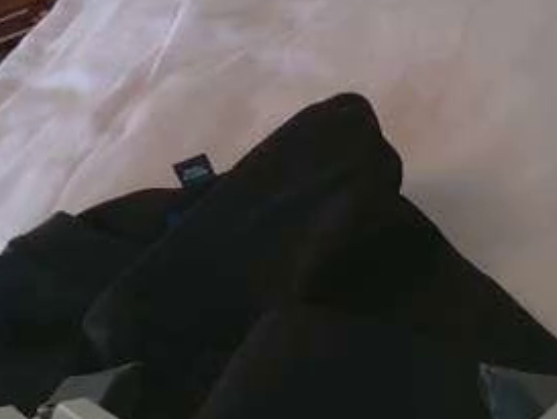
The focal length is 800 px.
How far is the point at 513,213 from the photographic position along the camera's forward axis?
322mm

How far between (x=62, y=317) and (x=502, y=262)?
0.621 ft

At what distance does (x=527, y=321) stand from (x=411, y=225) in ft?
0.219

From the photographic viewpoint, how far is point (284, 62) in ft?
1.721

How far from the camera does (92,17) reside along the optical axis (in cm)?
86.3

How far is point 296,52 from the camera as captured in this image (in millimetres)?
534

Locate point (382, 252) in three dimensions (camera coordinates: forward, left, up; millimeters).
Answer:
(310, -40, -16)

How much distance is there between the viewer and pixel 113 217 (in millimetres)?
364

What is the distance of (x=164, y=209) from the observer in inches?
13.91

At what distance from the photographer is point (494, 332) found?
26.6 cm

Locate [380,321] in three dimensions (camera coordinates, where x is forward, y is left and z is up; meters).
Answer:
(0.263, -0.033, -0.037)

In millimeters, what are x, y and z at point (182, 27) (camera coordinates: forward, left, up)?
(664, 80, 152)

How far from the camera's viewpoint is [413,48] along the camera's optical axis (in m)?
0.467

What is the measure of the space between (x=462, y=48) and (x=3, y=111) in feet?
1.489

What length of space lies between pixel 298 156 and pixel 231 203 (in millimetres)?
34

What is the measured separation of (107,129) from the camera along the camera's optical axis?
1.755 ft

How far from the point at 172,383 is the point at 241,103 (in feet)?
0.782

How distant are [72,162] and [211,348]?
25.4 centimetres
